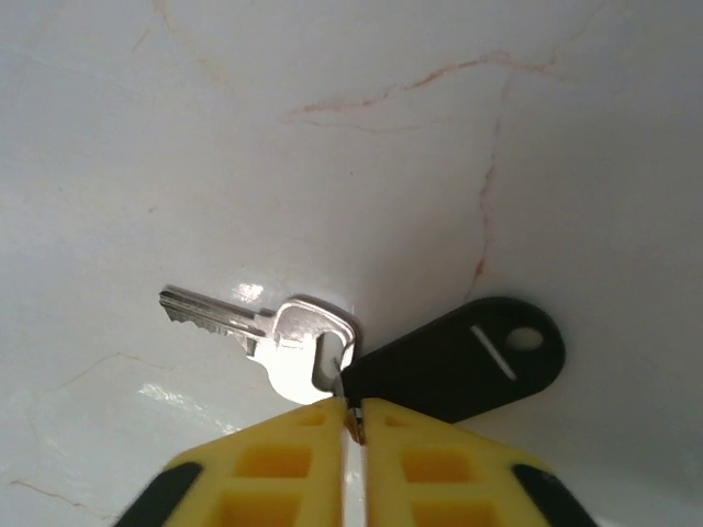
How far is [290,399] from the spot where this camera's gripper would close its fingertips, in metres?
0.018

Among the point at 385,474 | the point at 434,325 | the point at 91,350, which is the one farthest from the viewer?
the point at 91,350

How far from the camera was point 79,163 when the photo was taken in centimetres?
10.6

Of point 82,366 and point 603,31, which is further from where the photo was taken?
point 82,366

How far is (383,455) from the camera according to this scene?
0.067 meters

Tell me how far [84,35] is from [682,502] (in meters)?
0.152

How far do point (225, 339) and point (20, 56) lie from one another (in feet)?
0.275

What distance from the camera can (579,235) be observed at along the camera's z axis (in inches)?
2.78

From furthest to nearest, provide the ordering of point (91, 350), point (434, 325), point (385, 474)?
1. point (91, 350)
2. point (434, 325)
3. point (385, 474)

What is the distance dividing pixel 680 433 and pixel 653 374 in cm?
1.2

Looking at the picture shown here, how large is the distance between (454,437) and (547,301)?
1.13 inches

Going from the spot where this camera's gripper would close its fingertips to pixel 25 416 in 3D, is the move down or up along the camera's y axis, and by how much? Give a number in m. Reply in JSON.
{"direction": "down", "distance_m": 0.020}

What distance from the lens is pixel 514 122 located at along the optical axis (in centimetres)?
6.9

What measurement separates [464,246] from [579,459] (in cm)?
4.7

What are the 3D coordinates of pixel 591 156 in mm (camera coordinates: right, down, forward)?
(38, -17, 67)

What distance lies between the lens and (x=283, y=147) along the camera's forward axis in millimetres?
85

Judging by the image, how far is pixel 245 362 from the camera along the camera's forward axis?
10.5 centimetres

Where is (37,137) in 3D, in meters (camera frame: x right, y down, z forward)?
(-0.079, -0.032, 0.108)

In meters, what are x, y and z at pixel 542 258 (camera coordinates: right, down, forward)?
(0.033, -0.001, 0.074)

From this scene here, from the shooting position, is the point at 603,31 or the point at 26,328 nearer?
the point at 603,31

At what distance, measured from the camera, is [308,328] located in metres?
0.095

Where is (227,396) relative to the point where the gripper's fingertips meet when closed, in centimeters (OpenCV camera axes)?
(-3.3, 0.1, 1.7)

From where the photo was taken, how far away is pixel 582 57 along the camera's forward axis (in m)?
0.064

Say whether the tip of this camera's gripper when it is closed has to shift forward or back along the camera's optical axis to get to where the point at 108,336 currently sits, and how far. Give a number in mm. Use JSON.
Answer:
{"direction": "forward", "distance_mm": 27}

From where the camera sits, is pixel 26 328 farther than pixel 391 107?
Yes

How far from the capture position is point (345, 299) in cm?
9.0
